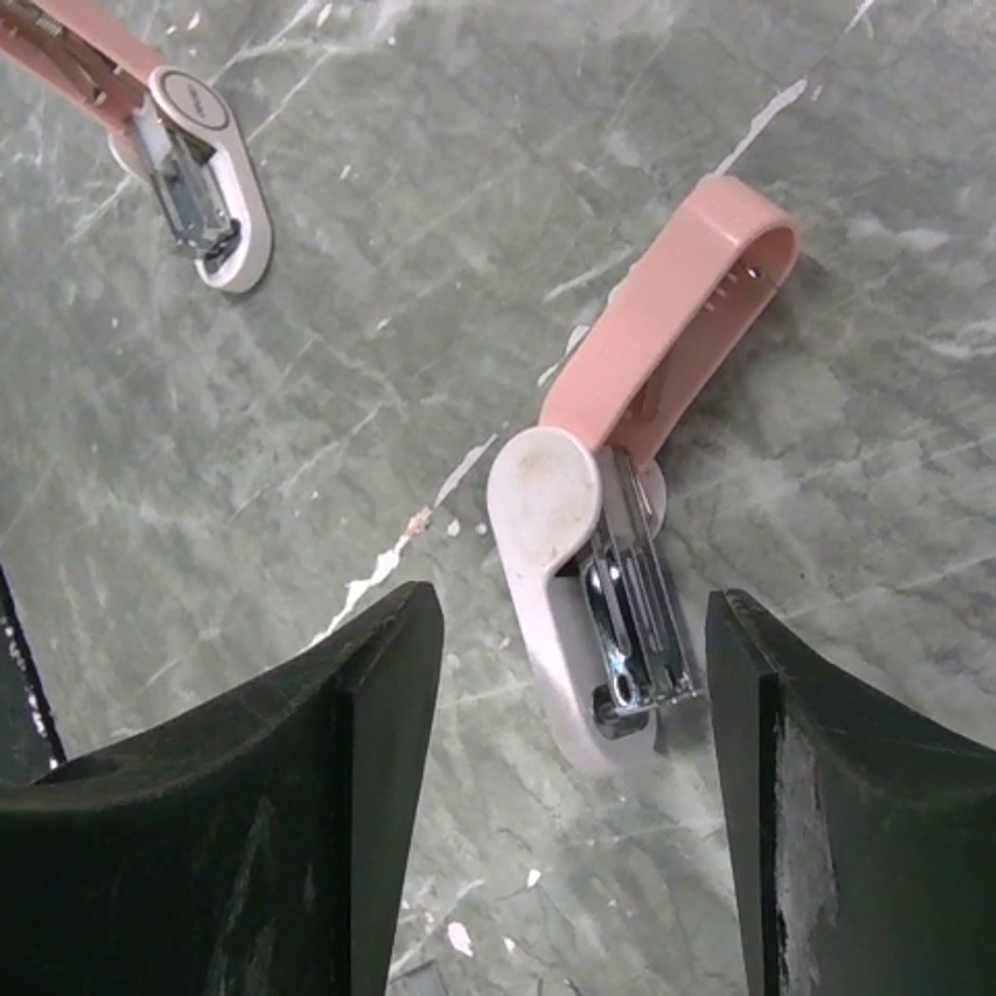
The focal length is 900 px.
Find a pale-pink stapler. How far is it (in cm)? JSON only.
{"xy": [575, 482], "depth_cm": 16.5}
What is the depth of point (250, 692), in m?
0.10
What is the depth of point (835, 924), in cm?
6.5
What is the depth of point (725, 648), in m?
0.12
